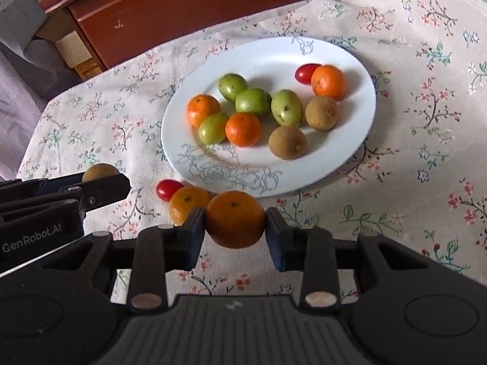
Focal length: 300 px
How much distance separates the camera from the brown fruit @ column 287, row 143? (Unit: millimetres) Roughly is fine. 220
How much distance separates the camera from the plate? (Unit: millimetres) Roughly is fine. 320
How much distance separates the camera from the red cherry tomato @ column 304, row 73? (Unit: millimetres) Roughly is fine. 271
